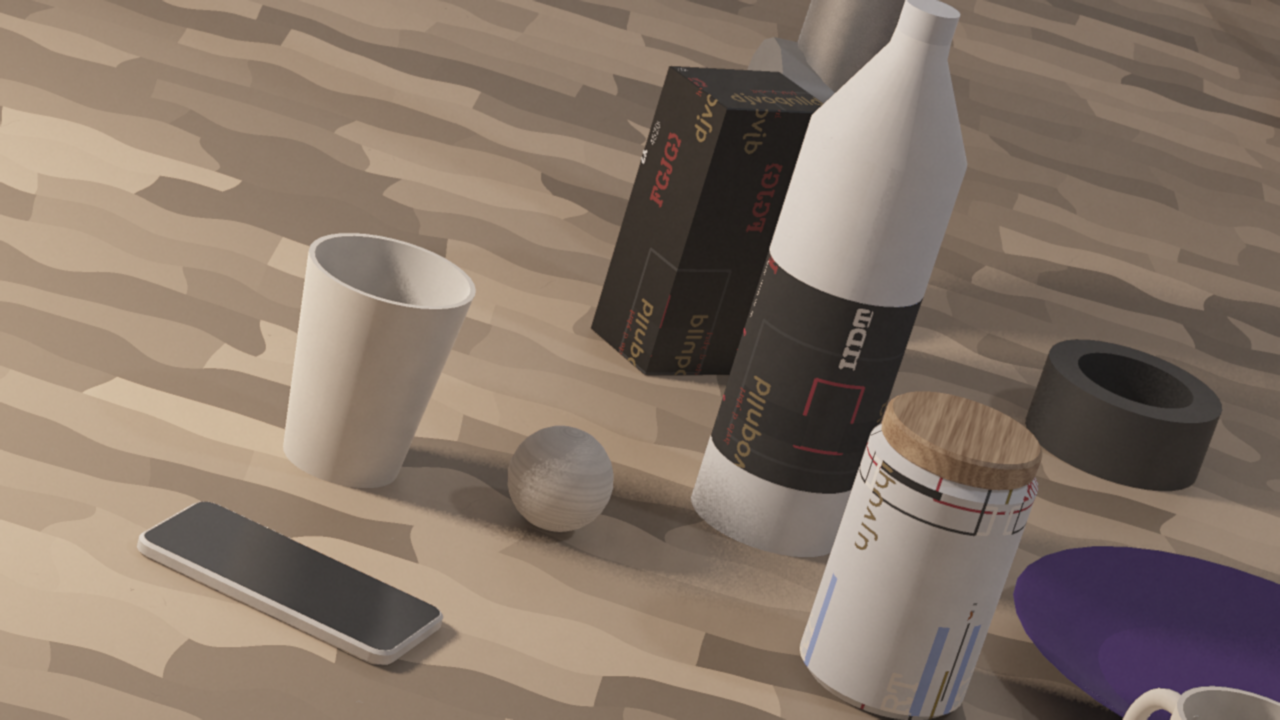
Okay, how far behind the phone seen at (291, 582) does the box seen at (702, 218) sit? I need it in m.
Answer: ~0.36 meters
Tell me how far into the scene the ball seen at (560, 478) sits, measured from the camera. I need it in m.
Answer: ~1.91 meters
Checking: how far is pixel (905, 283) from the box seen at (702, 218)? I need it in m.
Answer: ~0.23 meters
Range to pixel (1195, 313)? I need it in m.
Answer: ~2.57 meters
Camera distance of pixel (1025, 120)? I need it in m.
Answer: ~2.88 meters
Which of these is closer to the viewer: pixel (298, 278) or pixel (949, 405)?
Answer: pixel (949, 405)
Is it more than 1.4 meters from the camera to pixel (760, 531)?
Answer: yes
